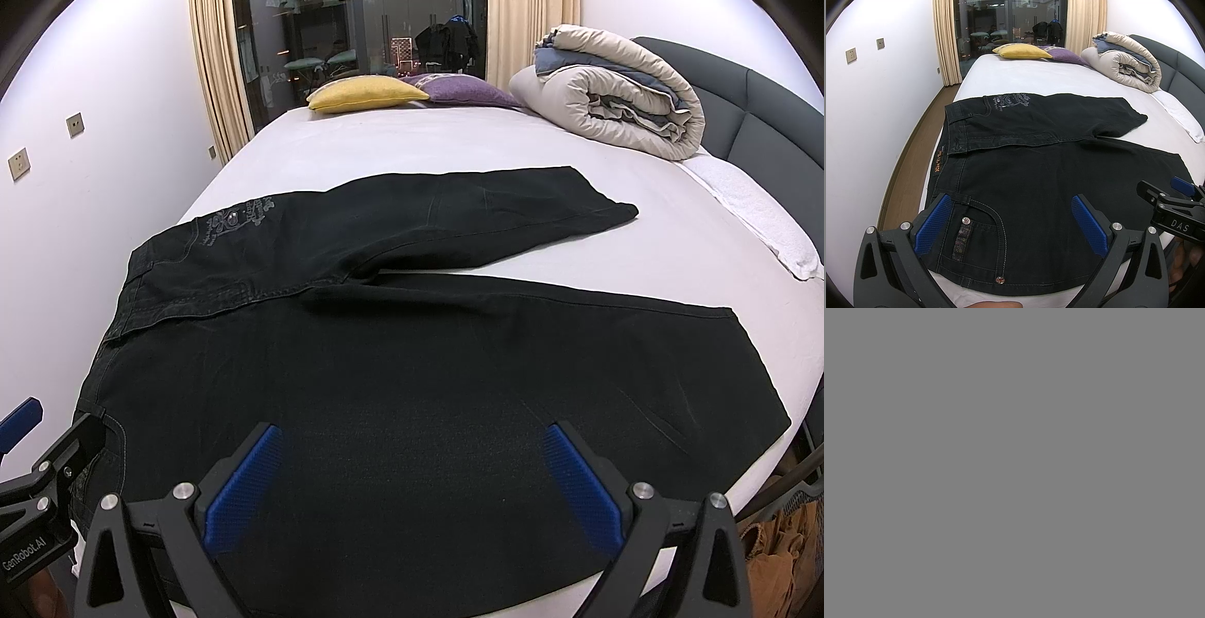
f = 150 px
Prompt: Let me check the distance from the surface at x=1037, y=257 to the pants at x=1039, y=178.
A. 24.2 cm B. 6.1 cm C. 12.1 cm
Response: C. 12.1 cm

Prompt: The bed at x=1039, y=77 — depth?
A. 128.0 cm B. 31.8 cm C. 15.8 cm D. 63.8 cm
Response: D. 63.8 cm

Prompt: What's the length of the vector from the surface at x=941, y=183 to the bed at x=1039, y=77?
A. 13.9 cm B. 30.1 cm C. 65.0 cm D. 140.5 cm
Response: C. 65.0 cm

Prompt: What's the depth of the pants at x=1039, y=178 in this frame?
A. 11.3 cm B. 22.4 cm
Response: B. 22.4 cm

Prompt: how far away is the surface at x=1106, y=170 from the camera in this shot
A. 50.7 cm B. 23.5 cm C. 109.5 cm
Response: B. 23.5 cm

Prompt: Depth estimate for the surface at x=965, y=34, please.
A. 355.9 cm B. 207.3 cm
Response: B. 207.3 cm

